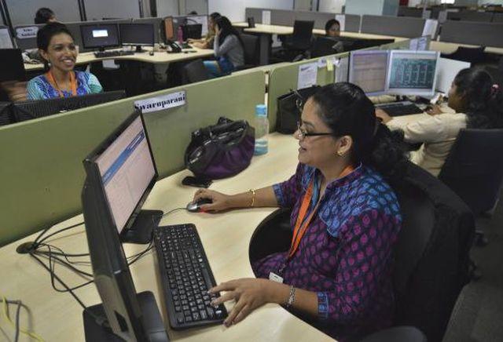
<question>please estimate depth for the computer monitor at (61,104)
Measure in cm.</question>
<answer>197 centimeters</answer>
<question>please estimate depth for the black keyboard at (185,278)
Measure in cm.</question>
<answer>159 centimeters</answer>
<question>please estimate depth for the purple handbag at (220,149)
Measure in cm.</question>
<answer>215 centimeters</answer>
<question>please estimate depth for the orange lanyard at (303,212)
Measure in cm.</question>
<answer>180 centimeters</answer>
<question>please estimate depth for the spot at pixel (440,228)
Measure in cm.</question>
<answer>145 centimeters</answer>
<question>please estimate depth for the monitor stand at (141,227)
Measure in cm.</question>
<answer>185 centimeters</answer>
